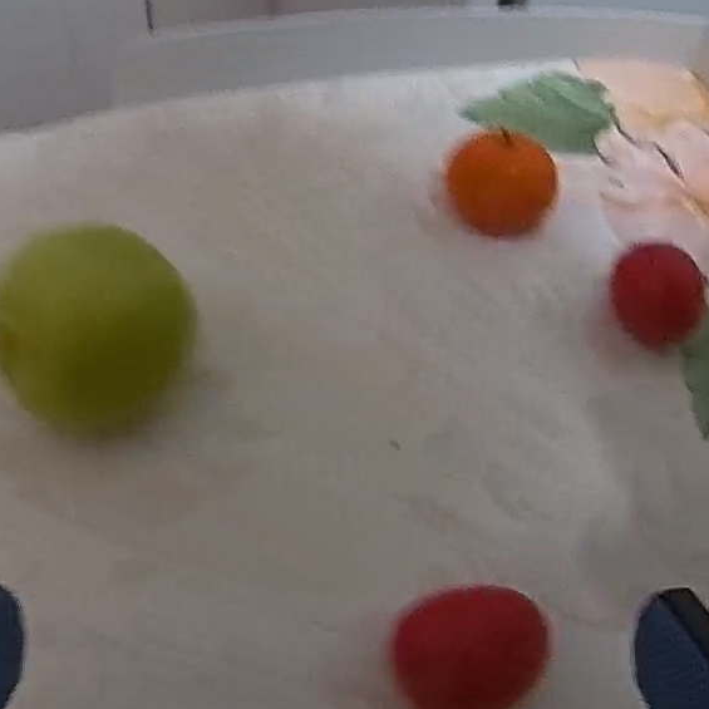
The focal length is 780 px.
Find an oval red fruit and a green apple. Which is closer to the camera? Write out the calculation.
Oval red fruit: pixel (466, 651), depth ≈ 14.5 cm
Green apple: pixel (89, 311), depth ≈ 17.4 cm
Depths: 14.5 < 17.4
Closer: oval red fruit
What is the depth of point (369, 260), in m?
0.248
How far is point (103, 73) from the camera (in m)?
1.145
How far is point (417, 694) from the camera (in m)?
0.147
